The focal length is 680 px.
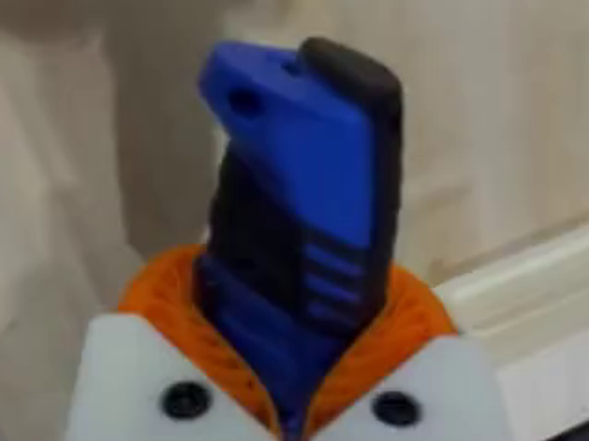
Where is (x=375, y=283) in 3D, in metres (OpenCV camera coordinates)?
(0.020, 0.015, 0.166)

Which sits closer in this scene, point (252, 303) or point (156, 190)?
point (252, 303)

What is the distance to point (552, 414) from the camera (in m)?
0.433

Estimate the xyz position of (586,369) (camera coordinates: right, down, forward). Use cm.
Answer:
(18.2, 9.4, 42.7)

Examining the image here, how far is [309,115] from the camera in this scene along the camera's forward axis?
0.463 ft

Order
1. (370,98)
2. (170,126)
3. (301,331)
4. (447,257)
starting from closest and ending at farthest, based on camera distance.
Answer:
(370,98) → (301,331) → (170,126) → (447,257)

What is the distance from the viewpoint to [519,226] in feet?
1.428

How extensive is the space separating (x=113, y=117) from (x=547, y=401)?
0.313m

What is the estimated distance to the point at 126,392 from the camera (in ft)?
0.458

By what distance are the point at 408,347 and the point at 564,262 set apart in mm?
319

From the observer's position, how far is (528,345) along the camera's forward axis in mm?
403

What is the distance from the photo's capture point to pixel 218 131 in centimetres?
34.0

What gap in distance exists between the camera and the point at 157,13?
1.016 feet

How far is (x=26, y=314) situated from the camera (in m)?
0.339

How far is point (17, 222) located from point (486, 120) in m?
0.262

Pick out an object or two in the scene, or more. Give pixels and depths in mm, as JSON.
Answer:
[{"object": "blue screwdriver", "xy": [294, 220], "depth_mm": 155}]

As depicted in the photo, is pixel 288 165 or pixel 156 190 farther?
pixel 156 190

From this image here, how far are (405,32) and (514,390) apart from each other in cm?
22.2
